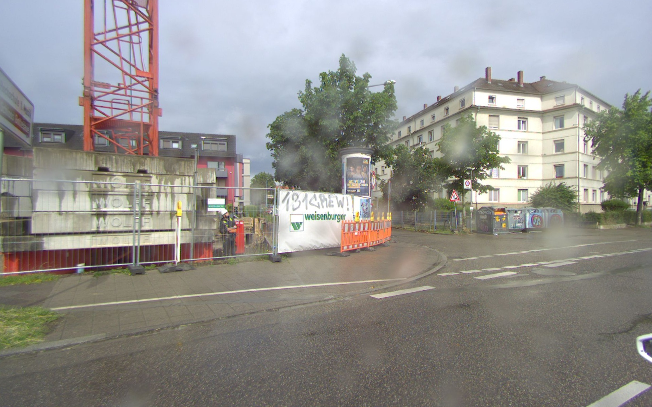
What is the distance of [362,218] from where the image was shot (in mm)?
12174

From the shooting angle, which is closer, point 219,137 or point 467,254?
point 467,254

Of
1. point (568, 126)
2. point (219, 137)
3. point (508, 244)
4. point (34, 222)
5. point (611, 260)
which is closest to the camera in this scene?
point (34, 222)

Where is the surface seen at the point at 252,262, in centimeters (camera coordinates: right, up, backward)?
(-206, -147, -906)

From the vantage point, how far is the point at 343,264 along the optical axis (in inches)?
439

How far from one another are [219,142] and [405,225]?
3583 centimetres

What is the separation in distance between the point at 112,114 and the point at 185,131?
4961cm

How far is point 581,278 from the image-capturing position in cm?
704

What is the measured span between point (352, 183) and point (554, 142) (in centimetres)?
4519

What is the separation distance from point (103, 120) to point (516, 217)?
23289 millimetres

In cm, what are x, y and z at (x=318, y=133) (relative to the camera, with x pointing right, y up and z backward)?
(-53, 376, -1794)

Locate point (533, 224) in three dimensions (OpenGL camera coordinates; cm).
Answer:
(1389, -119, -2269)

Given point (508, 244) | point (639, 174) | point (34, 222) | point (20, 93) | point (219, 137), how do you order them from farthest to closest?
point (219, 137) > point (639, 174) > point (508, 244) > point (34, 222) > point (20, 93)

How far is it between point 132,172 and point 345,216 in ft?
21.7

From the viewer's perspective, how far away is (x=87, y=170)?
8.74 m

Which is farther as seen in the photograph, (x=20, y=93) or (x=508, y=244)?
(x=508, y=244)

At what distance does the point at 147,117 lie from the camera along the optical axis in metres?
12.6

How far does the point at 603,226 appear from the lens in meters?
24.9

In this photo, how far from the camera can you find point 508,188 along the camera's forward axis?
1700 inches

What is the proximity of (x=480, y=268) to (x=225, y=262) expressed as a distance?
6.52 meters

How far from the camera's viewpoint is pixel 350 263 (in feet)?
36.9

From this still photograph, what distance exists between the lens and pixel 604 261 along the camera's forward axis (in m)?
8.96

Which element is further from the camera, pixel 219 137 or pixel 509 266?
pixel 219 137
